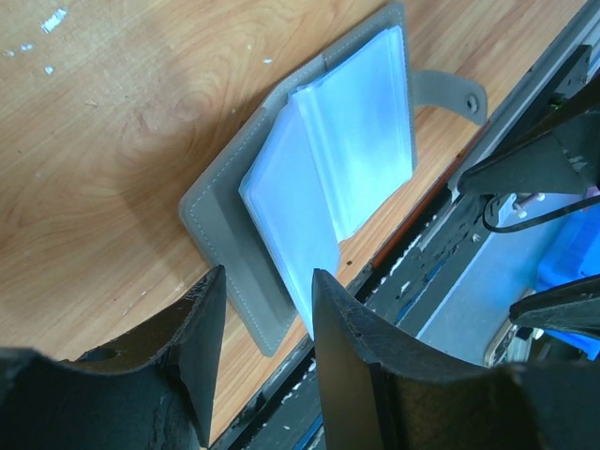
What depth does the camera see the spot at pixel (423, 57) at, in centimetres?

About 24.0 cm.

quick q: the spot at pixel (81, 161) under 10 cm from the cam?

nope

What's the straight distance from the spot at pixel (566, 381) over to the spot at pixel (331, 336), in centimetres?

They're about 7.0 cm apart.

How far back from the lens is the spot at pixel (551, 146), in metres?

The camera is 0.205 m from the spot at pixel (551, 146).

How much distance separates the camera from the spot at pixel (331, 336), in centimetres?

Around 10.1 cm.

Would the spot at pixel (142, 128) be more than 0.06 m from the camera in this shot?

yep

